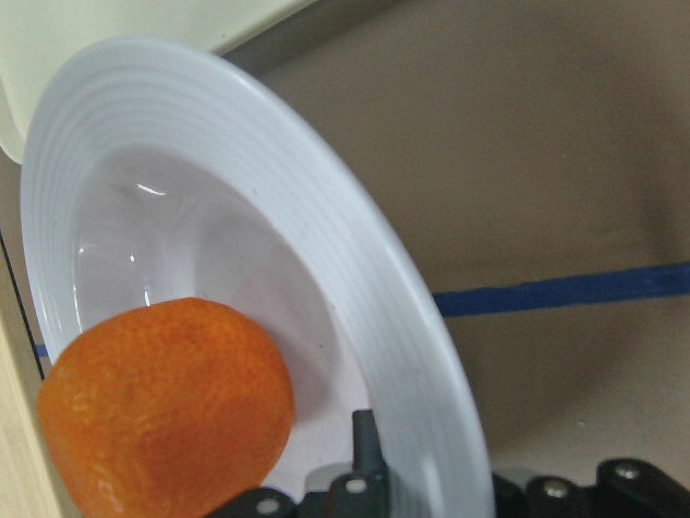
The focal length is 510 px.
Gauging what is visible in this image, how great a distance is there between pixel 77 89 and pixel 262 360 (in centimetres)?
10.1

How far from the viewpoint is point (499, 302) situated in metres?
0.19

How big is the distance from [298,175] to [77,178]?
0.10 metres

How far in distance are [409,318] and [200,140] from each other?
0.07m

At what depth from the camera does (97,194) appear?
0.576ft

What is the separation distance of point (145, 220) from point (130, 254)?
0.83 inches

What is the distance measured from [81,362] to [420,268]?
4.84 inches

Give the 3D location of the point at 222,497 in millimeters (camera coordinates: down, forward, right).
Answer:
(68, 144, -35)

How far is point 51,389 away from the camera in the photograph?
0.14m

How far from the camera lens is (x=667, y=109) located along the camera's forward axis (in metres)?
0.15

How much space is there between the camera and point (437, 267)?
198 millimetres

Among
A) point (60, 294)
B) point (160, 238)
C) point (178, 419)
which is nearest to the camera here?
point (178, 419)

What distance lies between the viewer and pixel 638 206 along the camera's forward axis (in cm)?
15.8

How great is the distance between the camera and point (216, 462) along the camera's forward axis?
143mm

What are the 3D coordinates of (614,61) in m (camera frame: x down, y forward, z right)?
(-0.060, 0.154, 0.082)

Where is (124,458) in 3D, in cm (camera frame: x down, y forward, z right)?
(5.1, 12.9, -5.6)

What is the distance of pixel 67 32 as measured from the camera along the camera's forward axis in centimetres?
30.2

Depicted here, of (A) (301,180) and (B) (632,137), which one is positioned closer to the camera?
(A) (301,180)

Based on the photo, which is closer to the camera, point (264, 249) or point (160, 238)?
point (264, 249)

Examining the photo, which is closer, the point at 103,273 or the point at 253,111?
the point at 253,111

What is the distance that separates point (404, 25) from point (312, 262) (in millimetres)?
114

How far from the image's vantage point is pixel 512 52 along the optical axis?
169 mm

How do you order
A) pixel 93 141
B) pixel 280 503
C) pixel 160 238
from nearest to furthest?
pixel 280 503
pixel 93 141
pixel 160 238
